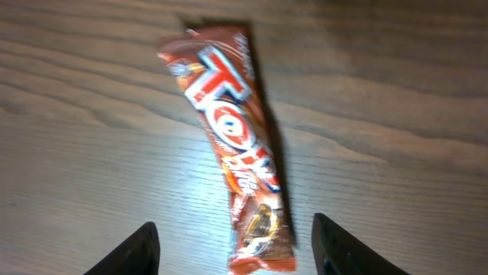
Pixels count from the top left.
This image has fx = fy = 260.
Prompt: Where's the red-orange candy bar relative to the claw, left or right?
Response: Left

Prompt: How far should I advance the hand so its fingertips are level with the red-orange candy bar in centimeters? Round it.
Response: Approx. 8 centimetres

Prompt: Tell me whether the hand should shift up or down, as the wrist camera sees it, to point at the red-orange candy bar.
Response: Up

